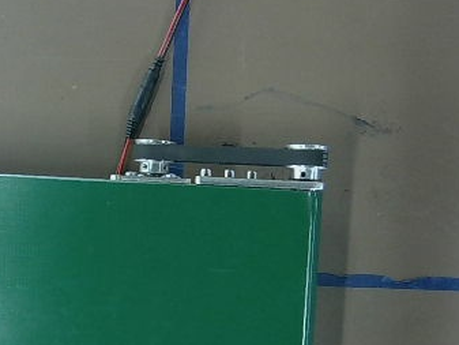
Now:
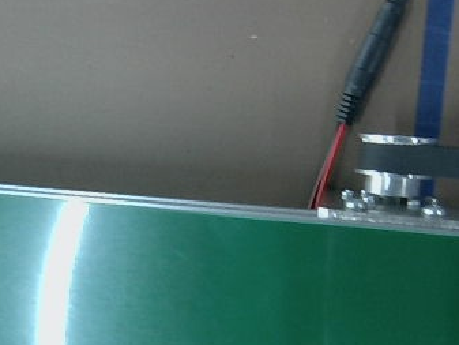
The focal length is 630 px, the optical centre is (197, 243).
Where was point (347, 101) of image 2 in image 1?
[130, 124]
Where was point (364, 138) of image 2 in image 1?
[137, 141]
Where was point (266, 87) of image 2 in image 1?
[83, 116]
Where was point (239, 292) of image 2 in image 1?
[69, 223]
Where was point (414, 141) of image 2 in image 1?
[163, 142]
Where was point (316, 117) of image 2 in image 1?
[114, 134]
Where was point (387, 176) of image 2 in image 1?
[150, 161]
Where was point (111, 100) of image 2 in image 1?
out of view
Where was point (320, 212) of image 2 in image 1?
[112, 177]
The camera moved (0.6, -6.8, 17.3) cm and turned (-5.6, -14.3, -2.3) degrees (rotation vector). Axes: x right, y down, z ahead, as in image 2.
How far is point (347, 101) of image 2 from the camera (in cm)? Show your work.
Same point in image 1: (130, 124)
Lens distortion: small
With the camera's turn undone = (130, 124) rotated by (5.6, 14.3, 2.3) degrees = (295, 58)
Parallax in x = 295 - 347 = -52 px
Pixels from centre = 295 - 197 = 98 px
Depth = (focal length × move right - pixels from centre × move ahead) / parallax = (630 × 0.6 - 98 × 17.3) / (-52) = (378 - 1695.4) / (-52) = -1317.4 / (-52) = 25.3 cm
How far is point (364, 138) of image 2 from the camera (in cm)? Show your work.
Same point in image 1: (137, 141)
Lens distortion: small
With the camera's turn undone = (137, 141) rotated by (5.6, 14.3, 2.3) degrees = (301, 76)
Parallax in x = 301 - 364 = -63 px
Pixels from centre = 301 - 197 = 104 px
Depth = (focal length × move right - pixels from centre × move ahead) / parallax = (630 × 0.6 - 104 × 17.3) / (-63) = (378 - 1799.2) / (-63) = -1421.2 / (-63) = 22.6 cm
